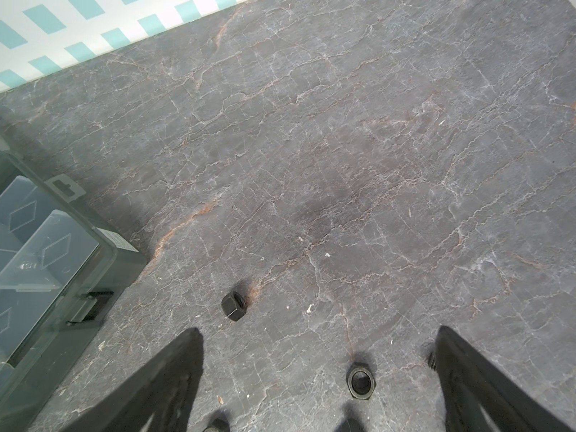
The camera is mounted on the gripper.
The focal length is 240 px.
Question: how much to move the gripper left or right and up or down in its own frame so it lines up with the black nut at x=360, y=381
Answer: Right: 3.4 centimeters, then down: 11.1 centimeters.

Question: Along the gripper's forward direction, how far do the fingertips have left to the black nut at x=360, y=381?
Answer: 4.9 centimeters.

